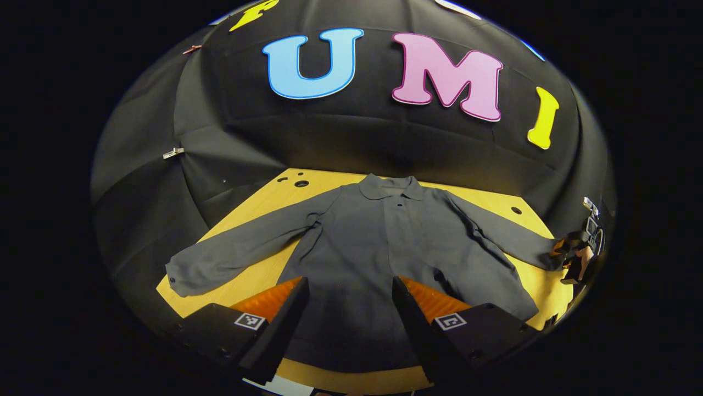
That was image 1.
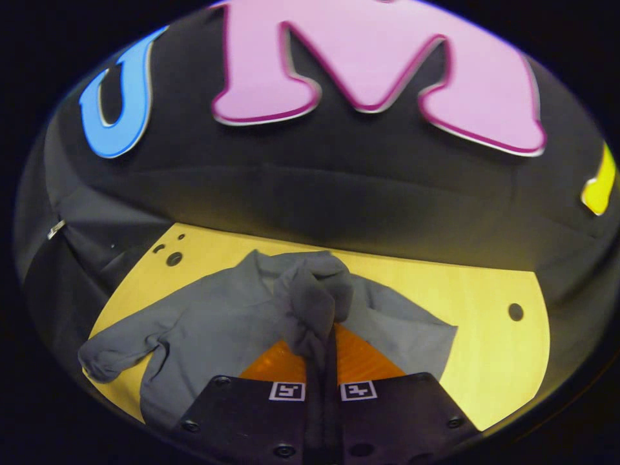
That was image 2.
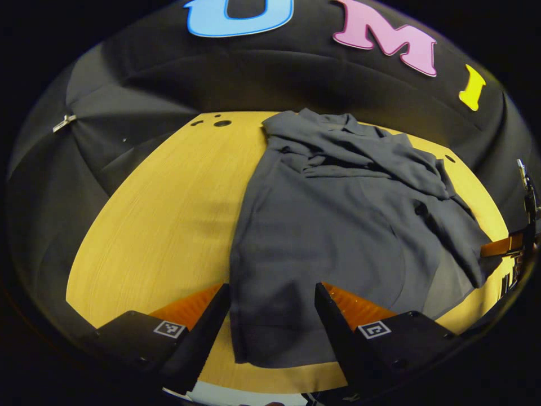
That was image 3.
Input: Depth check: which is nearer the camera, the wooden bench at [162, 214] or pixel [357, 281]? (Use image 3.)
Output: pixel [357, 281]
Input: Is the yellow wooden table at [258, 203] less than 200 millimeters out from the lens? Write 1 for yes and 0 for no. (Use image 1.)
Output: 0
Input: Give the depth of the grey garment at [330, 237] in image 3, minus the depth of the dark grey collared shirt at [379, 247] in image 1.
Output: -131 millimeters
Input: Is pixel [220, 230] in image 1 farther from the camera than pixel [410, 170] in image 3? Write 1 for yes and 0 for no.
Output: 1
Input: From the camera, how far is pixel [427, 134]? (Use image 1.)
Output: roughly 474 millimeters
